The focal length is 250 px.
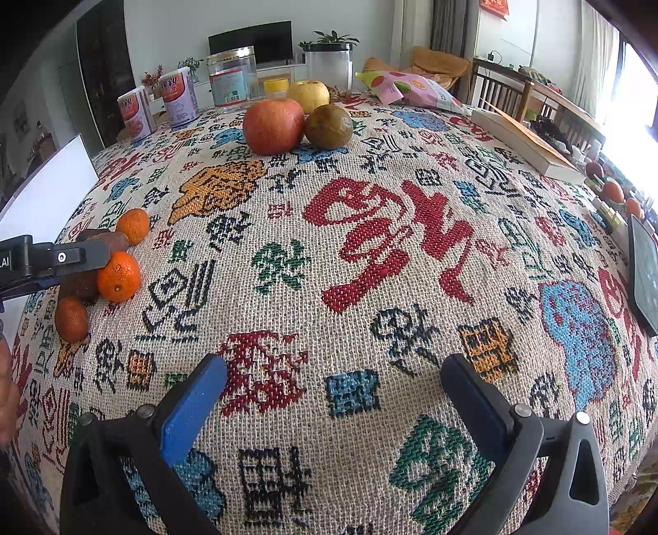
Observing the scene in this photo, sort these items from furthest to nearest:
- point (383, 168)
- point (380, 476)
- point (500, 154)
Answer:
point (500, 154) > point (383, 168) > point (380, 476)

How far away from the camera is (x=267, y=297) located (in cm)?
13.3

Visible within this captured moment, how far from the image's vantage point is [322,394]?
10.3 cm

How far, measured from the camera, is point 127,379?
100 millimetres

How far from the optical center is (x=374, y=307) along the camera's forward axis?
0.13 meters

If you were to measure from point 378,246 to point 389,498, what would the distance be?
13.7 centimetres

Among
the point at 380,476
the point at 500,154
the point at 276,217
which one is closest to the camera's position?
the point at 380,476

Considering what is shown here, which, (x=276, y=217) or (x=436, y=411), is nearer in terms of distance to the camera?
(x=436, y=411)

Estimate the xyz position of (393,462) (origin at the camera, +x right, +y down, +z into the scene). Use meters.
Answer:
(0.026, 0.075, 0.084)

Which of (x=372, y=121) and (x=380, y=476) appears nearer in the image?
(x=380, y=476)

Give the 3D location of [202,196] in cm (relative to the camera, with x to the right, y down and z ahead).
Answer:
(-11.3, -7.5, 19.1)

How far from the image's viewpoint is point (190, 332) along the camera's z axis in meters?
0.12

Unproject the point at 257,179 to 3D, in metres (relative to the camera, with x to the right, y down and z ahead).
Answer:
(-0.065, -0.089, 0.199)

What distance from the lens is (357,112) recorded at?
324mm

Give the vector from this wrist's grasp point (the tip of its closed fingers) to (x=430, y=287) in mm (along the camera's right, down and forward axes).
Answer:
(54, -34, 6)

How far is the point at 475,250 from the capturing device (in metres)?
0.15

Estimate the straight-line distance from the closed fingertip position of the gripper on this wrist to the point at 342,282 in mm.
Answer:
38

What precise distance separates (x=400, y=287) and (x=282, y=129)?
0.600 ft

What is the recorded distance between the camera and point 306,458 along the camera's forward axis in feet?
0.28

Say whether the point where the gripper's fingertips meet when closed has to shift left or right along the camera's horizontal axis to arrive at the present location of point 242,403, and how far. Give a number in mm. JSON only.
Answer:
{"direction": "left", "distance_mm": 41}

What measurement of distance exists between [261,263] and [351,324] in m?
0.07

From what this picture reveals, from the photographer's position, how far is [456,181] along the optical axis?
203 millimetres

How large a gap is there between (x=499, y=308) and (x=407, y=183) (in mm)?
128

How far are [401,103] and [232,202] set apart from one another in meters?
0.38

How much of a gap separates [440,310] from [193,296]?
0.14m

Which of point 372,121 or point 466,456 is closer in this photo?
point 466,456

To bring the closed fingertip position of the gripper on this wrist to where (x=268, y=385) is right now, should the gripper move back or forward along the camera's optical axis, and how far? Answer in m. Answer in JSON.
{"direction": "back", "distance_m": 0.024}
